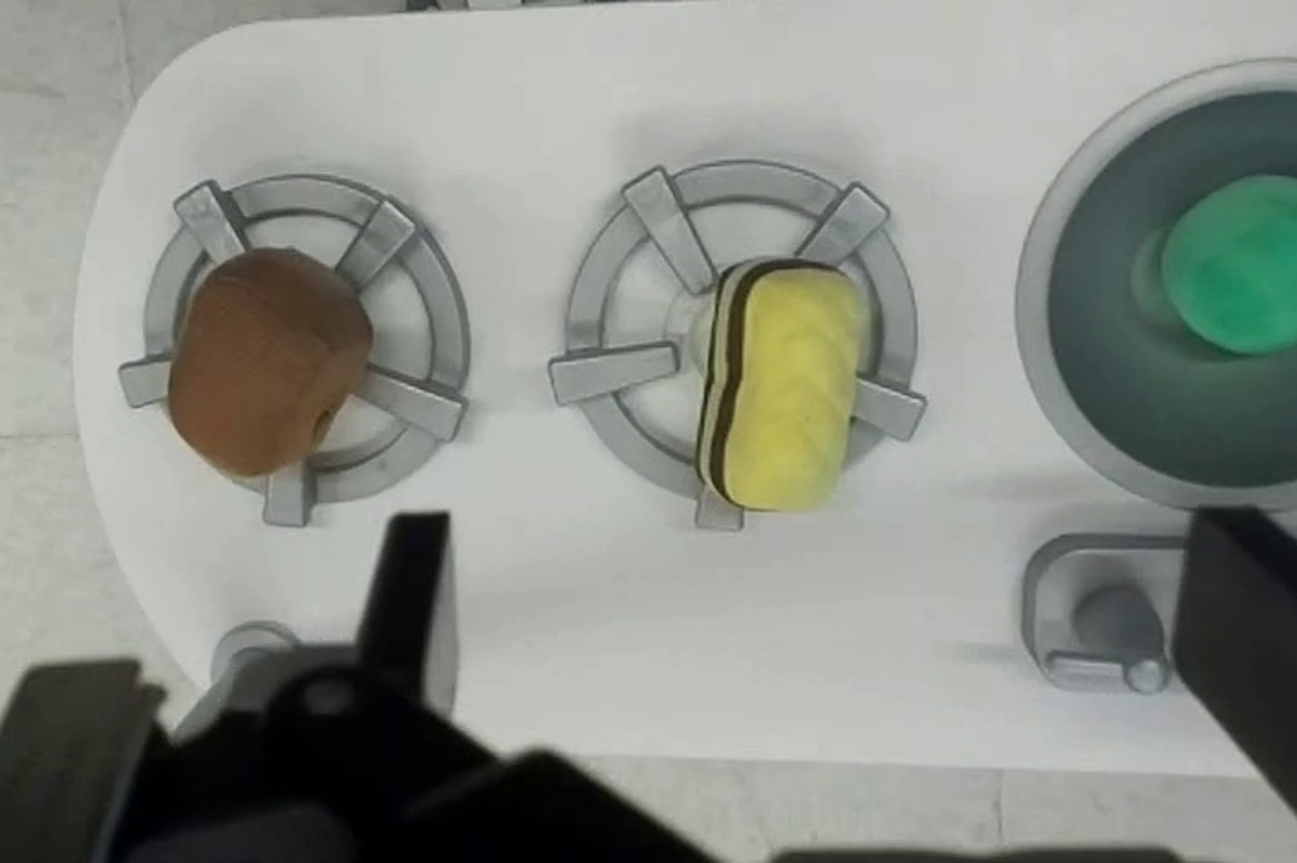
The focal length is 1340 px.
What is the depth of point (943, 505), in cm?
51.8
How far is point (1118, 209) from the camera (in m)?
0.49
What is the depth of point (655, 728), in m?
0.56
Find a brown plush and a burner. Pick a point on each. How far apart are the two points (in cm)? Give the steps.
Brown plush: pixel (278, 326), depth ≈ 45.3 cm
Burner: pixel (368, 463), depth ≈ 54.2 cm
Difference across the image ≈ 5.1 cm
Depth difference = 54.2 - 45.3 = 8.9 cm
Total distance = √(difference across the image² + depth difference²) = √(5.1² + 8.9²) = 10.3 cm
